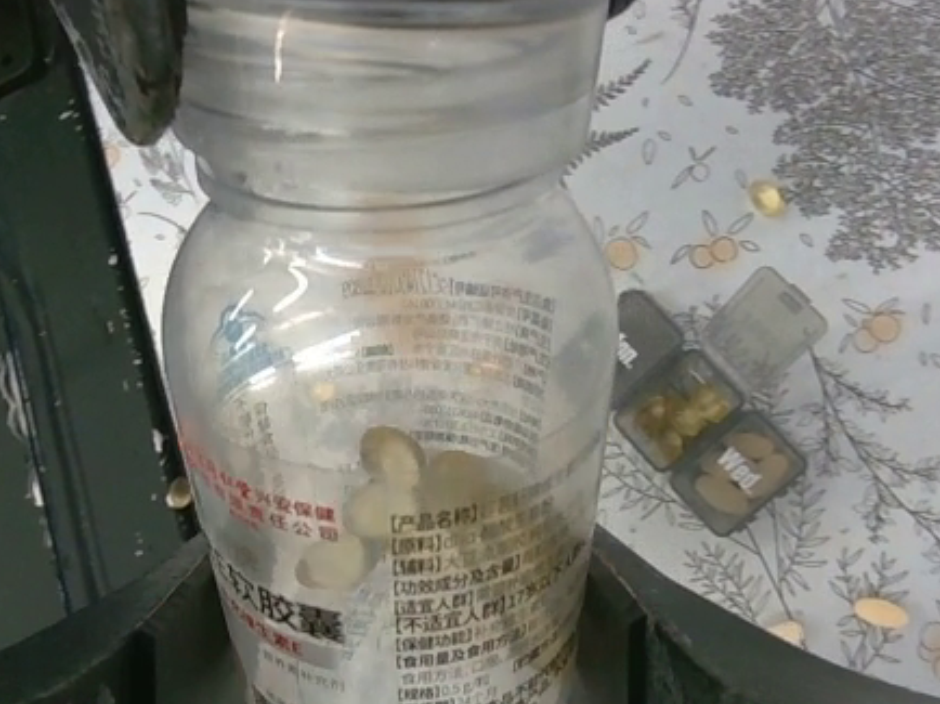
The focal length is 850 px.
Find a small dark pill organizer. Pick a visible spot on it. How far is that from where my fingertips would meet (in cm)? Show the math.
Where the fingertips would meet: at (401, 535), depth ≈ 14.9 cm
Small dark pill organizer: at (765, 328), depth ≈ 26.6 cm
Forward = object depth - fingertip depth = 26.6 - 14.9 = 11.7 cm
Right of the fingertips ≈ 11.3 cm
Down from the fingertips ≈ -5.0 cm
Distance = sqrt(forward^2 + right^2 + down^2) = sqrt(11.7^2 + 11.3^2 + (-5.0)^2) = 17.0 cm
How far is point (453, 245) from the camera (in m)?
0.080
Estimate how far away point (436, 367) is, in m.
0.082
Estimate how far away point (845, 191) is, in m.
0.303
